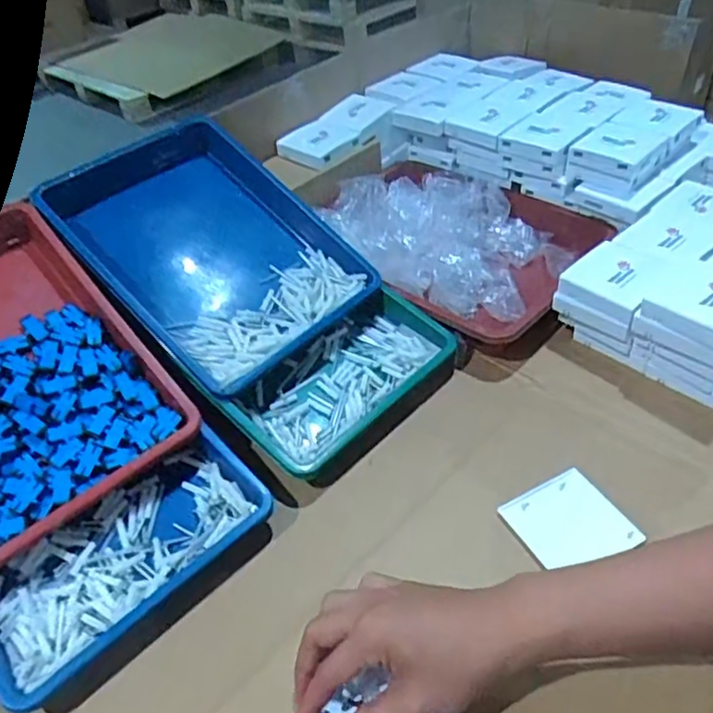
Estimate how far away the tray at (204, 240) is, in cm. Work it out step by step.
Edge pixels: (115, 151), (304, 347)
Real span ~ 30.0 cm
Apparent span = sqrt((304 - 115)**2 + (347 - 151)**2) = 272 px
Focal length ~ 630 px
Distance = focal length * real span / apparent span = 630 * 30.0 / 272 = 69.5 cm
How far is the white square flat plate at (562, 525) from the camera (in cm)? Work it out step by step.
Edge pixels: (497, 508), (646, 538)
Real span ~ 12.9 cm
Apparent span = sqrt((646 - 497)**2 + (538 - 508)**2) = 152 px
Distance = focal length * real span / apparent span = 630 * 12.9 / 152 = 53.5 cm
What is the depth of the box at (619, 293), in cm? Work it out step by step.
Edge pixels: (553, 307), (678, 263)
Real span ~ 14.0 cm
Apparent span = sqrt((678 - 553)**2 + (307 - 263)**2) = 133 px
Distance = focal length * real span / apparent span = 630 * 14.0 / 133 = 66.3 cm
